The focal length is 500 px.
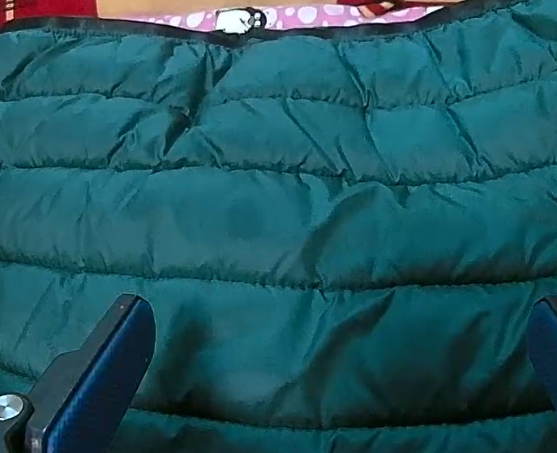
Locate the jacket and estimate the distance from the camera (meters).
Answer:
(329, 225), 0.153 meters

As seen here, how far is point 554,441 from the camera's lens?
10.7 cm

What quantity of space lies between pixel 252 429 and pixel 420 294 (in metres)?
0.060

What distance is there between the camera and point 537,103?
0.550 feet

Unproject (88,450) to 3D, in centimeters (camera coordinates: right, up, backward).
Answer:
(-3.6, -4.3, -8.4)

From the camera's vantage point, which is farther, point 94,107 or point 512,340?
point 94,107

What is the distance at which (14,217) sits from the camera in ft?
0.574

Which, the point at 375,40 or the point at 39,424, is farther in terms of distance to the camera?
the point at 375,40

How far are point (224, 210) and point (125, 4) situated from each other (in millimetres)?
416

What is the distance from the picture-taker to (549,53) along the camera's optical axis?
0.177 meters

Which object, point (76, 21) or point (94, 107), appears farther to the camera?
point (76, 21)

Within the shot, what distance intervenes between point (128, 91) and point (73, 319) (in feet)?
0.343

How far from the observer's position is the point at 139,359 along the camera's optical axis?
0.115 metres

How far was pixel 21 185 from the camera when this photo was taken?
0.183 meters

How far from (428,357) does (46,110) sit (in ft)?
0.601

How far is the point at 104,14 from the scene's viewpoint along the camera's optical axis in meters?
0.483

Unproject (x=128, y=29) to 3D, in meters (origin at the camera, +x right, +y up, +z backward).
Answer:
(-0.079, 0.097, -0.233)

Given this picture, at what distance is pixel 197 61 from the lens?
21.9cm
